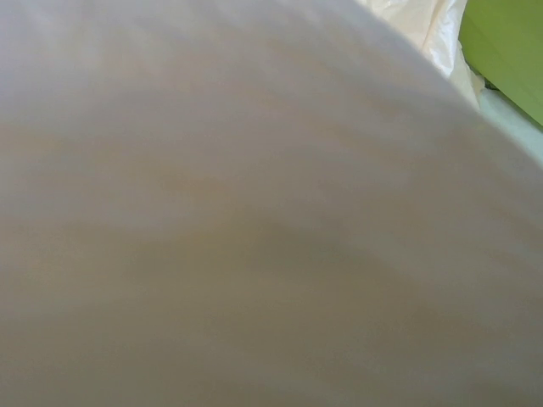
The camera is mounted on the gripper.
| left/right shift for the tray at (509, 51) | 114 millimeters right. |
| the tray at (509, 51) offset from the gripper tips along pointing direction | 68 millimeters. |
